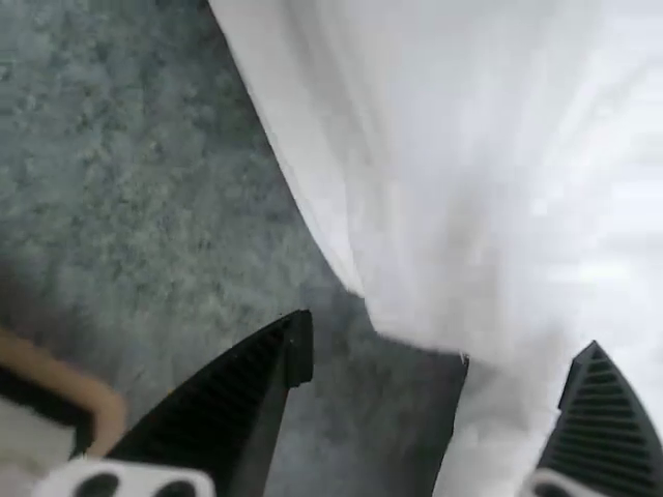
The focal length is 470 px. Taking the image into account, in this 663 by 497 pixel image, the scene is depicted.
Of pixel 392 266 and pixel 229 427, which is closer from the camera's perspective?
pixel 229 427

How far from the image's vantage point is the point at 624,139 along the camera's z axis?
5.98 inches

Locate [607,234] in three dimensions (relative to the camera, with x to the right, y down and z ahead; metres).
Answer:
(0.092, -0.005, 0.163)

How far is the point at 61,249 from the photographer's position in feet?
0.494

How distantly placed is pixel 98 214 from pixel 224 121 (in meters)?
0.050

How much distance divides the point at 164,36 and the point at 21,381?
0.130m

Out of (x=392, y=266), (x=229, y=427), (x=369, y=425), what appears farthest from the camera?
(x=369, y=425)

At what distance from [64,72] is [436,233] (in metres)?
0.122

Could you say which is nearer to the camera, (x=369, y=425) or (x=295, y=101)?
(x=295, y=101)

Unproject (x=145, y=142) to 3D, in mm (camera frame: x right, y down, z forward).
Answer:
(-59, -32, 140)

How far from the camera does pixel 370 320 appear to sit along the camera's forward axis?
16.9 cm

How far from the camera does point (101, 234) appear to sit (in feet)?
0.491

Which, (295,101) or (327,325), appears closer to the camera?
(295,101)

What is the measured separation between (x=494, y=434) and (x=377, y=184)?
0.112m

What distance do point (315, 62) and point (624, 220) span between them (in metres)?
0.116

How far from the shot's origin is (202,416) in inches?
3.54

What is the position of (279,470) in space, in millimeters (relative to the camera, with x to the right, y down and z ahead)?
(-25, 90, 191)

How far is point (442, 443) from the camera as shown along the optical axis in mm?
193

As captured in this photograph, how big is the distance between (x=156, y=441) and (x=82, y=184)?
0.094 metres

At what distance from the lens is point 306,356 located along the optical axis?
0.408 ft

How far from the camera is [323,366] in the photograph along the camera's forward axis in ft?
0.571

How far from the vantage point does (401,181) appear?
0.495 feet

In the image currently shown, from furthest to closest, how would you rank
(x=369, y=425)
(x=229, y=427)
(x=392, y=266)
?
(x=369, y=425) > (x=392, y=266) > (x=229, y=427)
